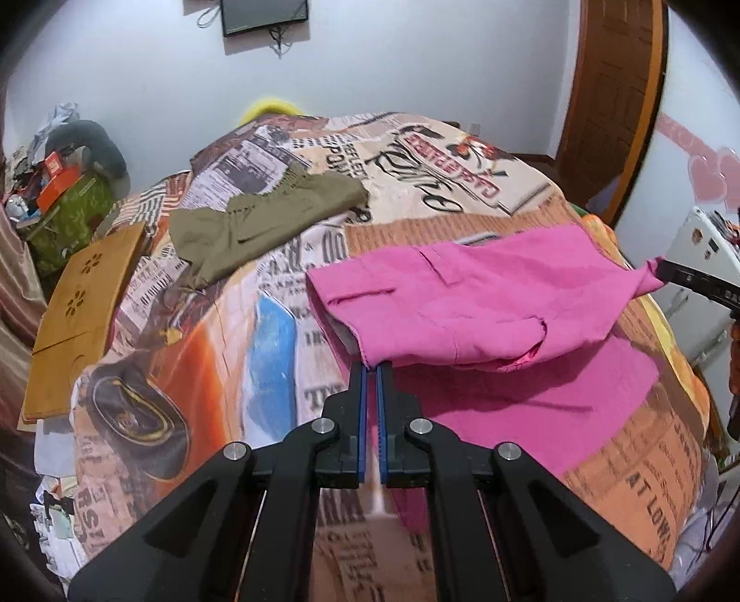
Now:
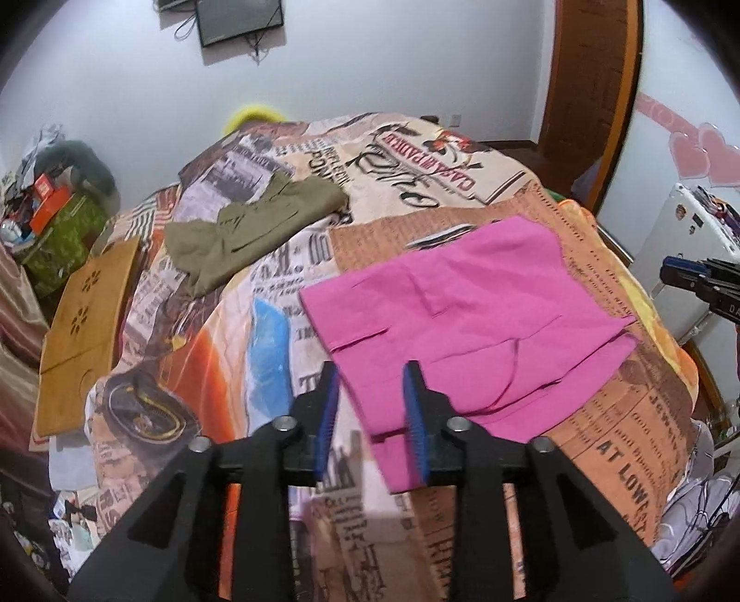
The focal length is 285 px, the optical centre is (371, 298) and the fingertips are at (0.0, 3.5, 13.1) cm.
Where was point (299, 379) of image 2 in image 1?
[303, 391]
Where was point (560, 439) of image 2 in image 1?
[590, 470]
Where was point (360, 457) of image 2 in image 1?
[371, 488]
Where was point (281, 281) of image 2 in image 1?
[290, 279]
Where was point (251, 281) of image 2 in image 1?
[257, 276]
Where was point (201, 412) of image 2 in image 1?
[192, 416]
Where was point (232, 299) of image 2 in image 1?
[235, 295]
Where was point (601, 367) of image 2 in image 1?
[629, 394]
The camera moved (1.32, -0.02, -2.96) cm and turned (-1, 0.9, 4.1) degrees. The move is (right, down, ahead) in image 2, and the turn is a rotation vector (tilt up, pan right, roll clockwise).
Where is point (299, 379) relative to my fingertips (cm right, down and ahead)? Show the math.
In image 1: (303, 391)
Lens distortion: small
Corrected for the turn = (303, 391) rotated by (1, -0.9, -4.1) degrees = (305, 391)
Shift in y = 391 − 379 = 12 px
Pixels from centre = 391 − 298 = 93 px
Depth = (focal length × move down − pixels from centre × move ahead) / shift = (285 × (-0.02) − 93 × (-2.96)) / 12 = (-5.7 − (-275.28)) / 12 = 269.58 / 12 = 22.5 cm
Right of the camera ≈ -6.0 cm
Down from the camera ≈ 6.7 cm
Offset = (right, down, depth) − fingertips = (-6.0, 6.7, 22.5) − (0.0, 3.5, 13.1) = (-6.0, 3.2, 9.4) cm
Would the fingertips close on that exact spot? no
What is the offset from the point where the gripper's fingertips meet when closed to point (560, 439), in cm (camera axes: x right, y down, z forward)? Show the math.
In image 1: (590, 470)
Lens distortion: too large to triangulate
Depth ≈ 14.9 cm
Right of the camera ≈ 13.3 cm
Down from the camera ≈ 9.9 cm
Offset = (right, down, depth) − fingertips = (13.3, 9.9, 14.9) − (0.0, 3.5, 13.1) = (13.3, 6.4, 1.8) cm
Would the fingertips close on that exact spot? no
